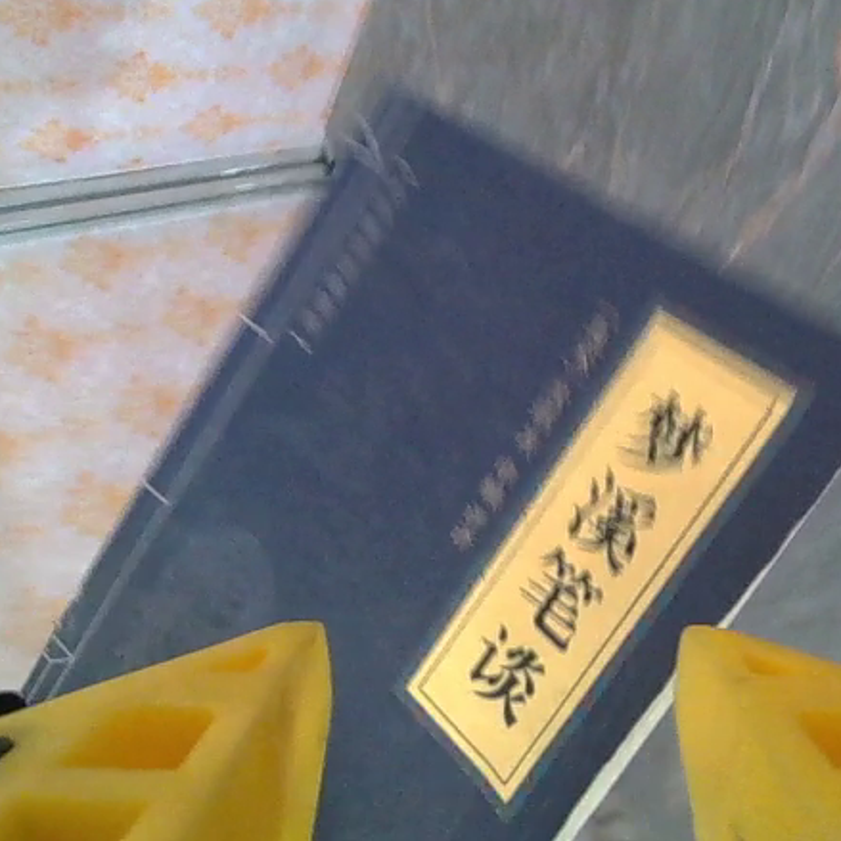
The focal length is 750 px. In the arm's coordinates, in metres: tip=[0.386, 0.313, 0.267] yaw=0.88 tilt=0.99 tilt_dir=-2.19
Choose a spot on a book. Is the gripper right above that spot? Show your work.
Book: at (502, 441)
Going straight down, the gripper lands at: (833, 484)
Offset right in the picture: about -0.053 m
Offset up in the picture: about -0.010 m (as if seen from straight overhead; perspective puts the point's pixel above the landing spot)
Picture right, in the arm's axes = (cos(yaw), sin(yaw)) = (cos(0.88), sin(0.88)) = (0.637, 0.771)
Picture up, in the arm's axes = (-sin(yaw), cos(yaw)) = (-0.771, 0.637)
Move = offset right * picture right + offset up * picture up = -0.053 * (0.637, 0.771) + (-0.010) * (-0.771, 0.637) = (-0.026, -0.047) m
New position = tip + move = (0.386, 0.313) + (-0.026, -0.047) = (0.360, 0.266) m
Length of the move = sqrt((-0.026)^2 + (-0.047)^2) = 0.054 m
Lined up (within 0.02 m)? 0.054 >= 0.02, so no
